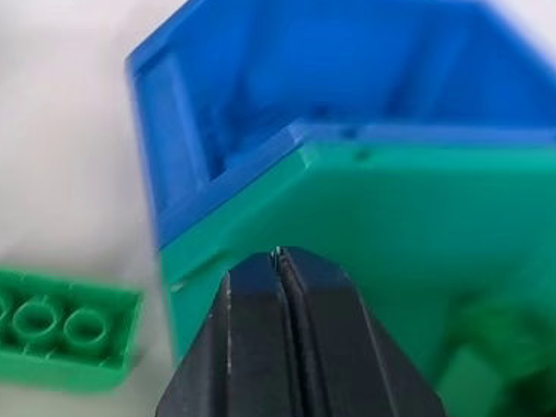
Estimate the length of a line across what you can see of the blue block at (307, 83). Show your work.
Real span ≈ 17.8 cm
Opposite edges: (139, 120), (519, 37)
Apparent span = √((519 − 139)² + (120 − 37)²) = 389 px
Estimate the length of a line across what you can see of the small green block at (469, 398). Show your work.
Real span ≈ 2.2 cm
Opposite edges: (439, 382), (498, 413)
Apparent span = √((498 − 439)² + (413 − 382)²) = 67 px
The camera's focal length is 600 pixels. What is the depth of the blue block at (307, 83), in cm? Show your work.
Distance = focal length × real span ÷ apparent span = 600 × 17.8 ÷ 389 = 27.5 cm
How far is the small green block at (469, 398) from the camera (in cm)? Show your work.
Distance = focal length × real span ÷ apparent span = 600 × 2.2 ÷ 67 = 19.7 cm
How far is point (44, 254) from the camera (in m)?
0.229
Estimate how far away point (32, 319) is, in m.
0.182
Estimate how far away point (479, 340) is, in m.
0.216
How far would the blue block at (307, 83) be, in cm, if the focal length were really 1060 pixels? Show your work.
Distance = focal length × real span ÷ apparent span = 1060 × 17.8 ÷ 389 = 48.5 cm
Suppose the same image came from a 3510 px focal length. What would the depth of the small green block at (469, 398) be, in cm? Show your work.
Distance = focal length × real span ÷ apparent span = 3510 × 2.2 ÷ 67 = 115.3 cm
